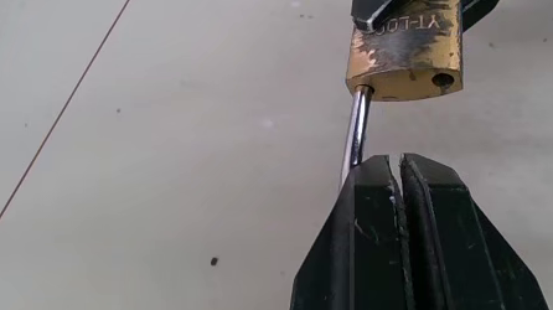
Prompt: If rows were numbered upward starting from the bottom edge, which of the silvery shackle or the brass padlock would be in a higher-numbered row?
Response: the brass padlock

Prompt: After applying np.flipud to the image, which would appear lower, the silvery shackle or the brass padlock?
Response: the brass padlock

Prompt: With the camera held level facing south, which way from centre lies the brass padlock, east or west?
Response: west

